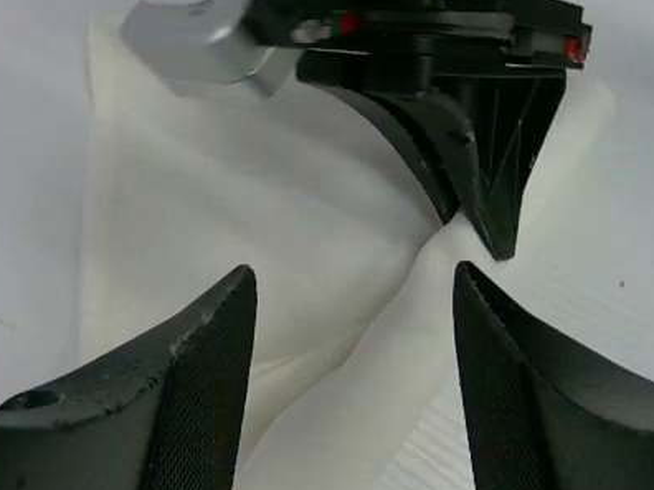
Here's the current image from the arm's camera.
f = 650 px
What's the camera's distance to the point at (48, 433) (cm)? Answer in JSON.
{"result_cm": 6.0}

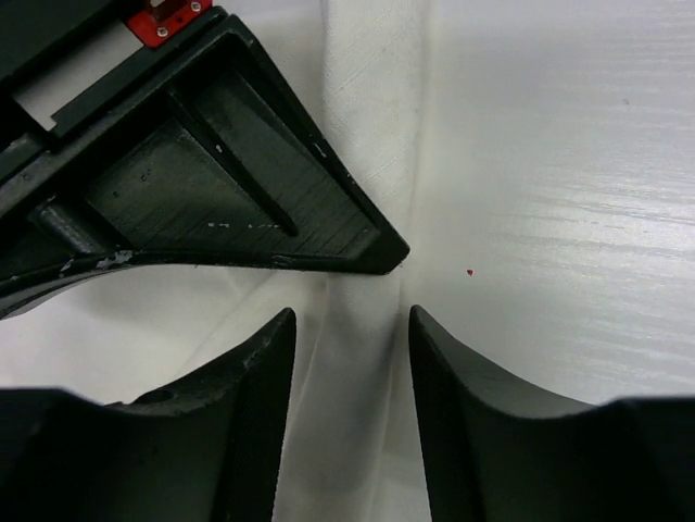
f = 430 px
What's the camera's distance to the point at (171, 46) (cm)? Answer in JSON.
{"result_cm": 9.3}

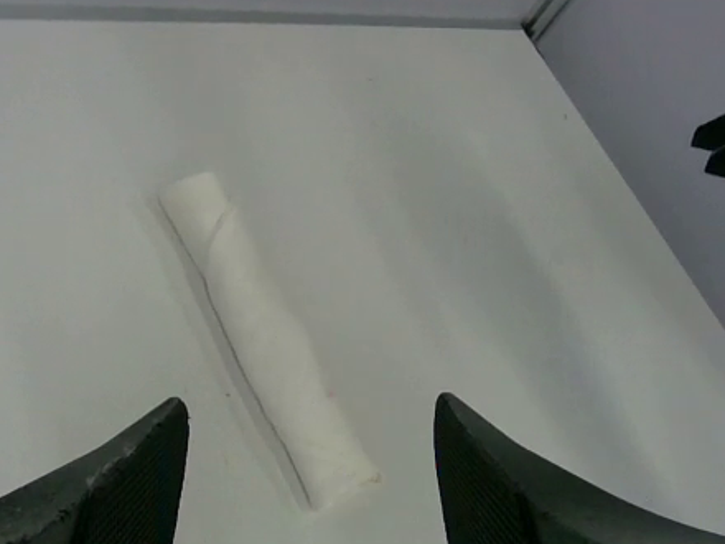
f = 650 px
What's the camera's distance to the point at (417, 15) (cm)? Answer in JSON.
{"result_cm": 79.6}

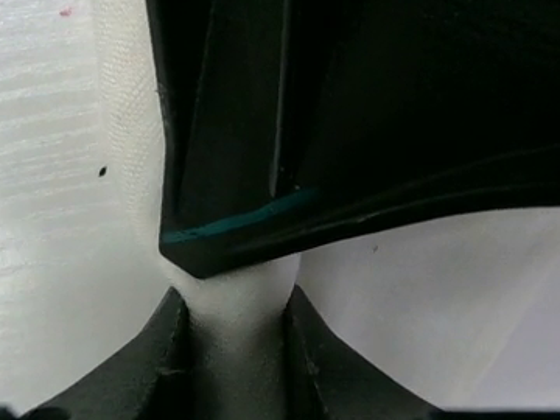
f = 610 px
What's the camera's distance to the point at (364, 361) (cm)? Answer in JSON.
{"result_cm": 10.4}

